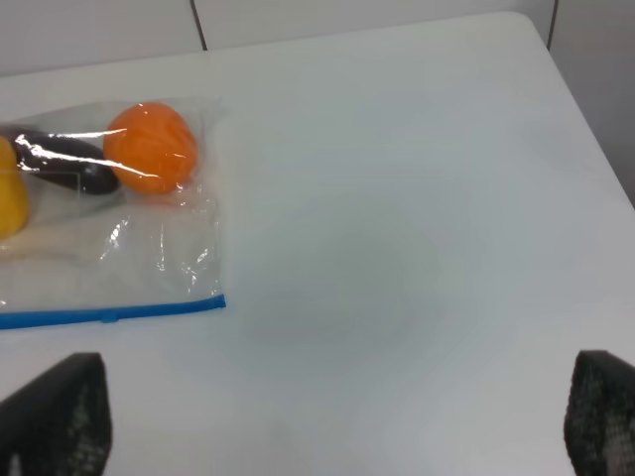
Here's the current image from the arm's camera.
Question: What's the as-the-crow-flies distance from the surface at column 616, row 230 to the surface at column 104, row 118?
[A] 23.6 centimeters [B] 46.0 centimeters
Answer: B

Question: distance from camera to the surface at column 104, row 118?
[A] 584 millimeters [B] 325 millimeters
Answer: A

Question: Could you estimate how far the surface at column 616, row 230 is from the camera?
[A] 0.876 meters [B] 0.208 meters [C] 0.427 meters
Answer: C

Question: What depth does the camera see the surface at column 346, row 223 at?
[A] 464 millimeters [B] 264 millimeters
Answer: A

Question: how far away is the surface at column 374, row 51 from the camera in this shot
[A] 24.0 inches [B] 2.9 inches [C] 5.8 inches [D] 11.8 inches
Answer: A

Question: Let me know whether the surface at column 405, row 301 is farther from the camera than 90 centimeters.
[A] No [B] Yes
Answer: A

